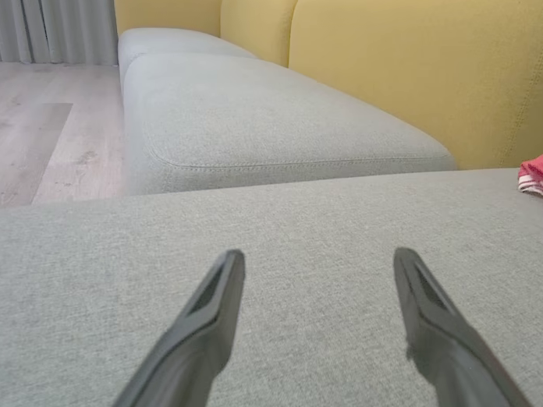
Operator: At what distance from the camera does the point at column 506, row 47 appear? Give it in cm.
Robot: 62.2 cm
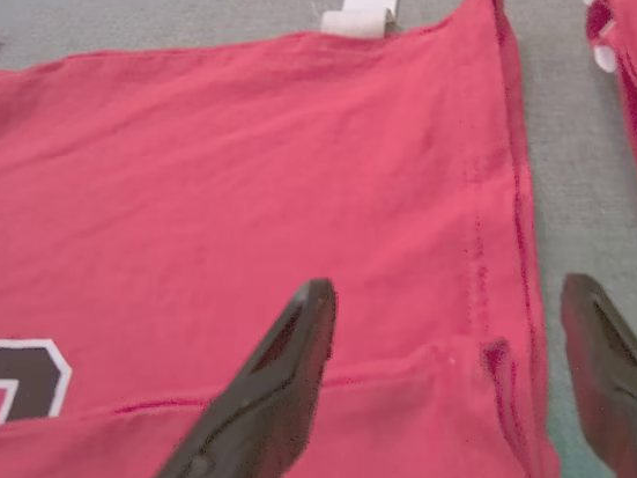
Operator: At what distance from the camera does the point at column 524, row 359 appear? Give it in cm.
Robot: 14.7 cm
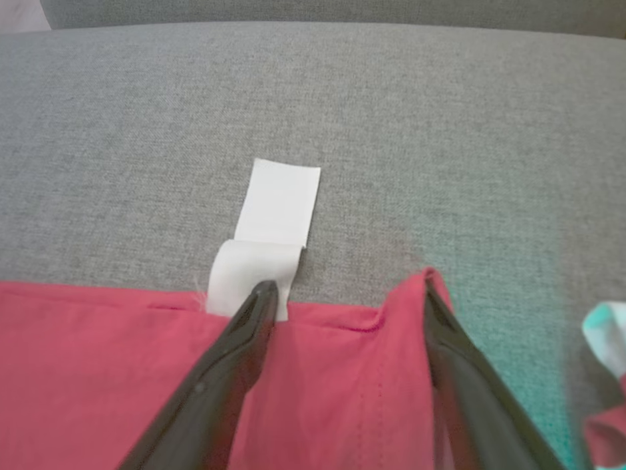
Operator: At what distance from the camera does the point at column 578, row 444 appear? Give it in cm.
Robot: 7.7 cm
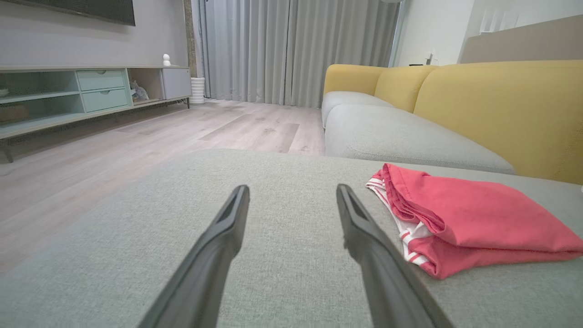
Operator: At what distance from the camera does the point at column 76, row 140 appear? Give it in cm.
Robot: 151.1 cm
